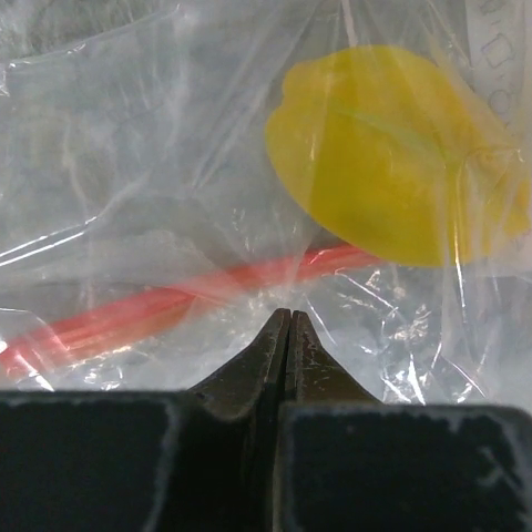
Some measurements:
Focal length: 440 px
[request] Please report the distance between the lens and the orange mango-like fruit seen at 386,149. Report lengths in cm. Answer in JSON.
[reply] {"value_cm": 15.2}
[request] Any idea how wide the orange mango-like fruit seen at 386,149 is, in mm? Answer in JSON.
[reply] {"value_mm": 75}
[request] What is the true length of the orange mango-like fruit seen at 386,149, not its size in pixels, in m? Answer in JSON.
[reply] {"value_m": 0.108}
